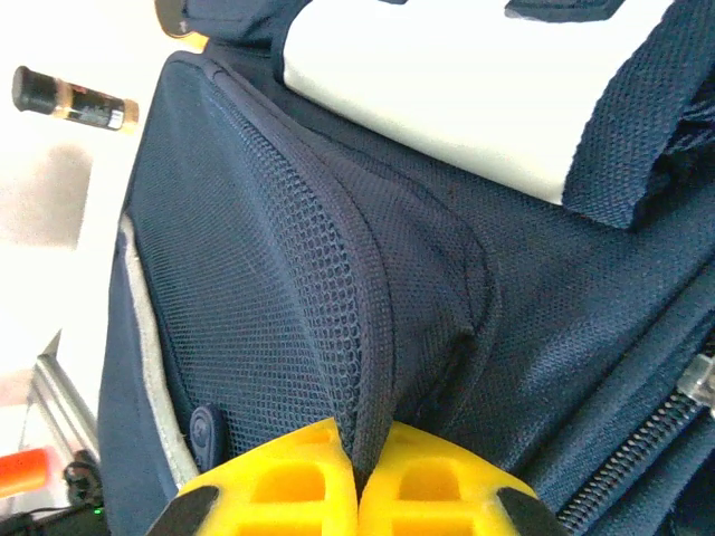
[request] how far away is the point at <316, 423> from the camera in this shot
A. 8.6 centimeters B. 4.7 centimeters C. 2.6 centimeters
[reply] A
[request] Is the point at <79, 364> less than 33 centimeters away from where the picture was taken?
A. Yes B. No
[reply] B
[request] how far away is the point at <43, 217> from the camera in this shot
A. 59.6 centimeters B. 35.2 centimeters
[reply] A
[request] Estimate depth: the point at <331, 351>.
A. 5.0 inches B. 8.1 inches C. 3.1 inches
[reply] C
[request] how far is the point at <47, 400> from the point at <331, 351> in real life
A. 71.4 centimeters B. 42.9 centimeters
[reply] A
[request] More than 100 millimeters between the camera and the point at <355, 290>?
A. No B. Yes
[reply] A
